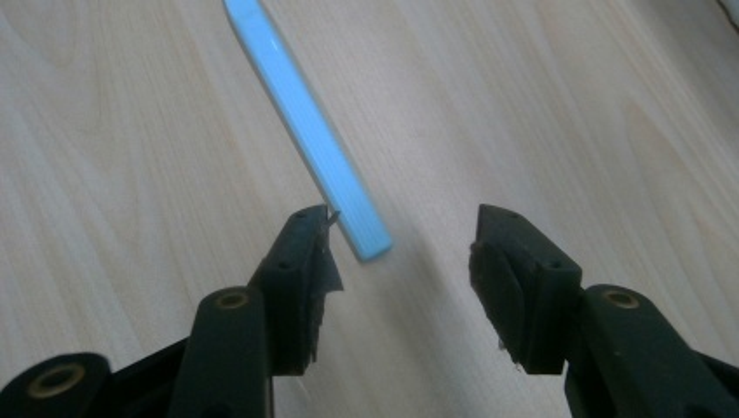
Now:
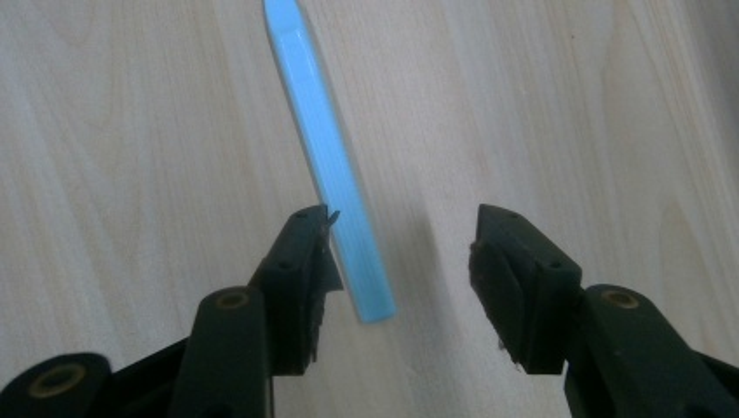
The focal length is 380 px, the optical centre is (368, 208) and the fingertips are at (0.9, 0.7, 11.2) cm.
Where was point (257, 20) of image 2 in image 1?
[220, 15]
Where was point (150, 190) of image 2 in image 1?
[147, 183]
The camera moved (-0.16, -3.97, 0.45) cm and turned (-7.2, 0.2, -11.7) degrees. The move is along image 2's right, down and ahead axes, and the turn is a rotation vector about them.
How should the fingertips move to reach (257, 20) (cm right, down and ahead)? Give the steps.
In image 1: (220, 15)
Lens distortion: small
With the camera's turn undone = (220, 15) rotated by (7.2, -0.2, 11.7) degrees = (257, -79)
Shift in y = -79 − 20 = -99 px
Pixels from centre = -79 − 208 = -287 px
Depth = (focal length × move down − pixels from centre × move ahead) / shift = (380 × (-3.97) − (-287) × 0.45) / (-99) = (-1508.6 − (-129.15)) / (-99) = -1379.45 / (-99) = 13.9 cm
Right of the camera = (x − centre x) × depth / focal length = (257 − 368) × 13.9 / 380 = -4.1 cm
Down from the camera = (y − centre y) × depth / focal length = (20 − 208) × 13.9 / 380 = -6.9 cm
From the fingertips = (right, down, depth) − fingertips = (-4.1, -6.9, 13.9) − (0.9, 0.7, 11.2) = (-5.0, -7.6, 2.7) cm
Would the fingertips close on that exact spot? no
